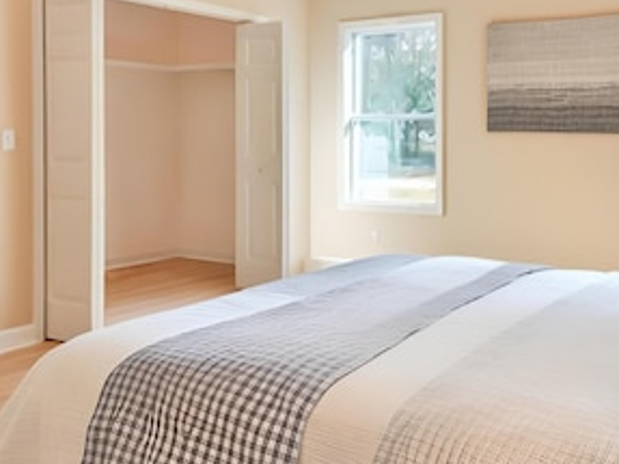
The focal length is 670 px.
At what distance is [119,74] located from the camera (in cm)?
650

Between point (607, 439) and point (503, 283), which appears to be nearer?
point (607, 439)

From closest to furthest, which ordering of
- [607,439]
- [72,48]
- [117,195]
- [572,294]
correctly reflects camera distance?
[607,439], [572,294], [72,48], [117,195]

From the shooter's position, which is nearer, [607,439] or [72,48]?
[607,439]

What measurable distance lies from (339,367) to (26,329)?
2.97m

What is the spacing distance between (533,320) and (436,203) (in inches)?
121

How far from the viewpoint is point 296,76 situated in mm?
5701

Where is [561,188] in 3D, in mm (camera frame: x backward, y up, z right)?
(-4520, 301, 1781)

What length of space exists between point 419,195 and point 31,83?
285 cm

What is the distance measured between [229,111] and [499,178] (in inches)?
116

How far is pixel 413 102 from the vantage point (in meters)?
5.33

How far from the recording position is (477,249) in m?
4.99

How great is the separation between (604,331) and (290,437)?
1045 millimetres

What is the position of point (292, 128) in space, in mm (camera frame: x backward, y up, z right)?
(-5548, 862, -117)

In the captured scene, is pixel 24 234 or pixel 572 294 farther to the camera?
pixel 24 234

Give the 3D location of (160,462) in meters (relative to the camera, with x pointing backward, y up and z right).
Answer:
(-1.84, -0.57, -0.36)

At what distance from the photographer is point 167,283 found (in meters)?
5.83

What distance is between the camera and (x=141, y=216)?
680cm

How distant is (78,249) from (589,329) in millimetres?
2973

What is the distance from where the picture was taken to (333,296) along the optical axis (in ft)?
8.39

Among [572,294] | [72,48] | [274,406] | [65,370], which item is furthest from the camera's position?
[72,48]

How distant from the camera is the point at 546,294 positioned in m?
2.55

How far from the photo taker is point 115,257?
664 centimetres
